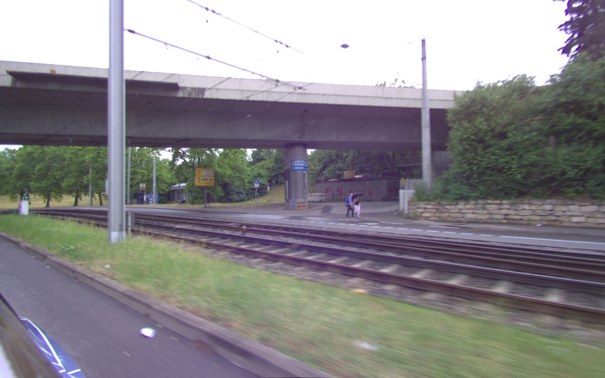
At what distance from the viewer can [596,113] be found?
48.8ft

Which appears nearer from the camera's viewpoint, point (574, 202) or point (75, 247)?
point (75, 247)

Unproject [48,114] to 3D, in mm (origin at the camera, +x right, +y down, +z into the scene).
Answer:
(-19177, -5479, 24225)

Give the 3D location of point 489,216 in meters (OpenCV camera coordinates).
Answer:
(10.53, 1.51, 17.27)

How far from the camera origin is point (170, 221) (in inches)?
776

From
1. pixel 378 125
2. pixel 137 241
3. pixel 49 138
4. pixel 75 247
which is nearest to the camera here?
pixel 75 247

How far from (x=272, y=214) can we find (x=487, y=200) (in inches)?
684

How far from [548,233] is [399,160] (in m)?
42.4

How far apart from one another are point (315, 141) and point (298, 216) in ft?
24.6

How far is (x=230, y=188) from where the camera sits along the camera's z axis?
191 feet

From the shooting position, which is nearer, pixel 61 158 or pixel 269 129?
pixel 269 129

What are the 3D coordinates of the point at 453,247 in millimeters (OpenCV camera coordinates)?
(4154, 1553, 8382)

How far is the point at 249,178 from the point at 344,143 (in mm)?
33685

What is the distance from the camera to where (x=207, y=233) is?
519 inches

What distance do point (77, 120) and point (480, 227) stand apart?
2905 centimetres

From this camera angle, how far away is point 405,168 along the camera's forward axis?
170 ft

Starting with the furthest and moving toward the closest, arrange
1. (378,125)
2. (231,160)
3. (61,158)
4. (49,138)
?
(61,158) → (231,160) → (378,125) → (49,138)

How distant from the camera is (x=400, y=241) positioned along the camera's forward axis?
9.48 metres

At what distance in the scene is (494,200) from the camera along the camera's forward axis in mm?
17336

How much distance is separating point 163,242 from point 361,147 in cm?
2606

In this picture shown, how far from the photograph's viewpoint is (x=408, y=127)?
31.1m

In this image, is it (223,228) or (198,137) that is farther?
(198,137)

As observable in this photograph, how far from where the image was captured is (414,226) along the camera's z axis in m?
18.7
